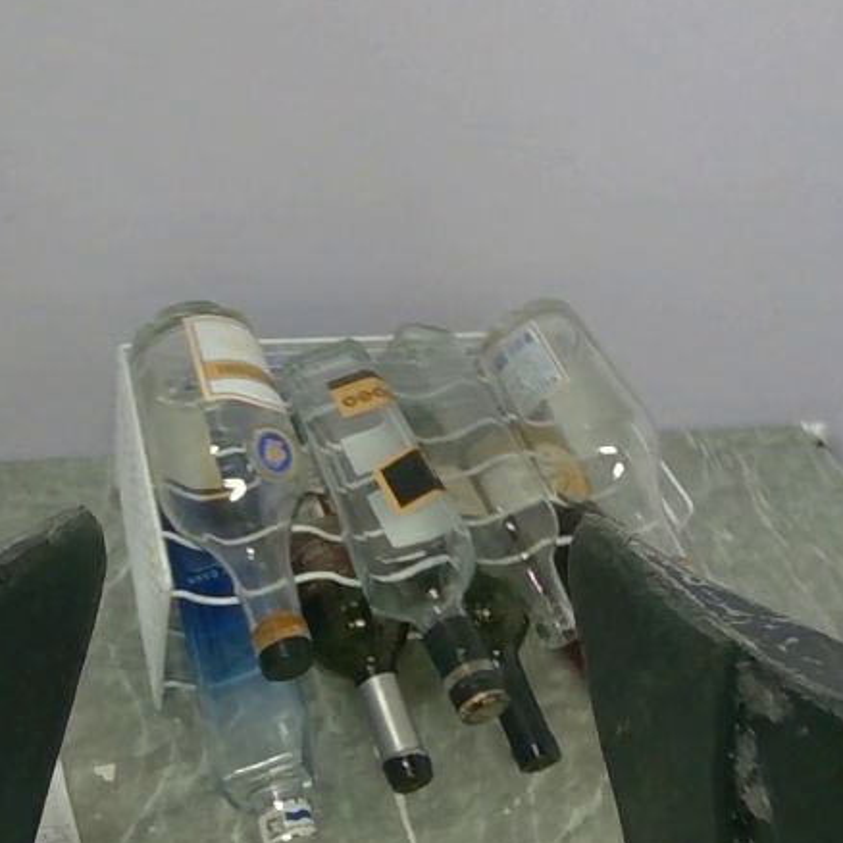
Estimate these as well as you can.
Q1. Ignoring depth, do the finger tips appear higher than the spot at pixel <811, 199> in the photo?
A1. No.

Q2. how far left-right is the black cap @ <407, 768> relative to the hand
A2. Right by 2.9 cm.

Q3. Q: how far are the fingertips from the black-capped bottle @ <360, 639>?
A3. Approximately 41.7 cm.

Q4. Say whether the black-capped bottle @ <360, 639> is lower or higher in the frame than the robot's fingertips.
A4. Lower.

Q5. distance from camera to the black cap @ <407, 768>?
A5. Approximately 49.7 cm.

